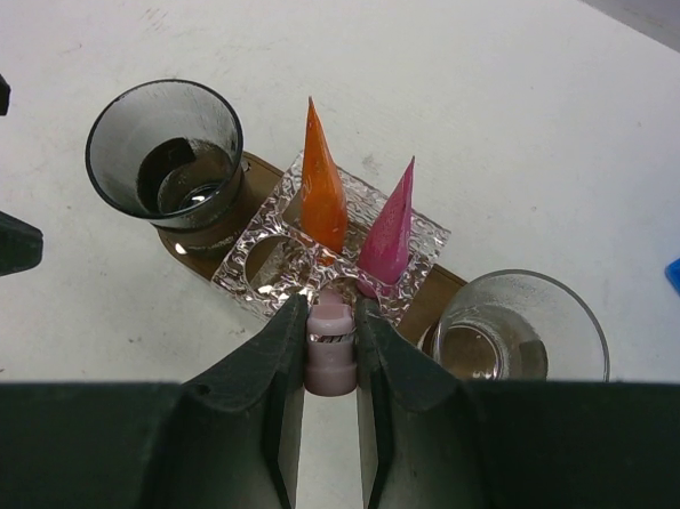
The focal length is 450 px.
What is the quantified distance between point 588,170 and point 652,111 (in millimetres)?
90

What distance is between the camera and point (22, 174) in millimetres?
376

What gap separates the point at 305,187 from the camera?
233mm

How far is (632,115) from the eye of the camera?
398 mm

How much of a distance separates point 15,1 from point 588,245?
56.3cm

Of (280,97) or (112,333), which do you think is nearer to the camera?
(112,333)

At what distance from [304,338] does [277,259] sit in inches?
5.20

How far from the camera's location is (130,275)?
1.163 feet

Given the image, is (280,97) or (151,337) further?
(280,97)

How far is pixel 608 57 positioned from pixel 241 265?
0.394m

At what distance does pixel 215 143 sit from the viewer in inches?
11.17

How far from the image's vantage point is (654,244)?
1.206ft

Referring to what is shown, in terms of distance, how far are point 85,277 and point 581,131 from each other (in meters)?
0.436

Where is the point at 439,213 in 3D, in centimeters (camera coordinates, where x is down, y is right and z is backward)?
(-3.3, 8.2, -37.1)

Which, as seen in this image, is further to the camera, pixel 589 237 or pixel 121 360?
pixel 589 237

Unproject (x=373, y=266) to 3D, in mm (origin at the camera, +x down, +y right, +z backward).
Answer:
(6, 17, -230)

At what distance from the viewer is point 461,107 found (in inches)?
15.65

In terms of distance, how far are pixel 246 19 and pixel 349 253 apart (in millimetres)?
289

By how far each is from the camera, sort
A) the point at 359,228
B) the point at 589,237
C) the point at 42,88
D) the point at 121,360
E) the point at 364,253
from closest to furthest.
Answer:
the point at 364,253, the point at 359,228, the point at 121,360, the point at 589,237, the point at 42,88

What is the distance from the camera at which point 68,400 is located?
0.033 m

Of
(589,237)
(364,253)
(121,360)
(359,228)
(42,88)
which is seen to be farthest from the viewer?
(42,88)

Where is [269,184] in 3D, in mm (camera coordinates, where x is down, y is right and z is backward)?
(-54, -55, -347)

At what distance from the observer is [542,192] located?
1.240 feet
